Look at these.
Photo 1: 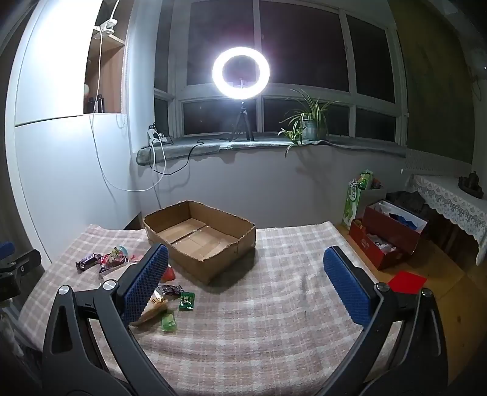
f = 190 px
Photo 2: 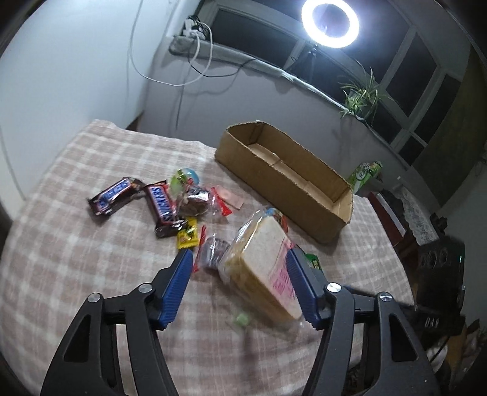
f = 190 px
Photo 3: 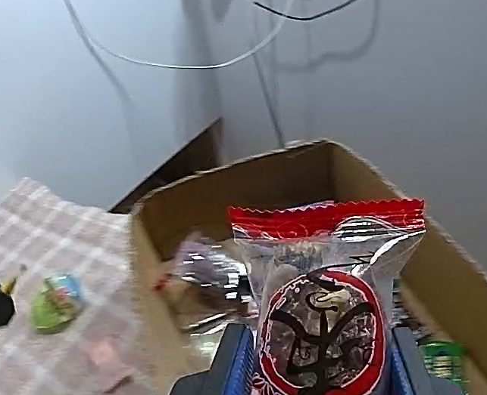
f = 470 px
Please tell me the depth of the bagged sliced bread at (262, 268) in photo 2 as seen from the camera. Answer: About 0.159 m
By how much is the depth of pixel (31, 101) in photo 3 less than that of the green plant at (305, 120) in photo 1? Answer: 0.203 m
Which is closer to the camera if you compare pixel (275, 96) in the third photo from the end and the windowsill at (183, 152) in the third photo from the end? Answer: The windowsill at (183, 152) in the third photo from the end
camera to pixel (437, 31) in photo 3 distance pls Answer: About 0.547 m
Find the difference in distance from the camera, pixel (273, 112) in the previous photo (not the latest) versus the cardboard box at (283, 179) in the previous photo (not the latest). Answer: About 0.417 m
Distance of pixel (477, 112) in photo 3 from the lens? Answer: About 0.574 m
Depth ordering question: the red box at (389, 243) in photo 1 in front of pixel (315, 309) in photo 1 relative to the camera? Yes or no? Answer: No
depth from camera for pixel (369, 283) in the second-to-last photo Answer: About 0.274 m
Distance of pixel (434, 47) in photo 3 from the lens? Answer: About 0.564 m
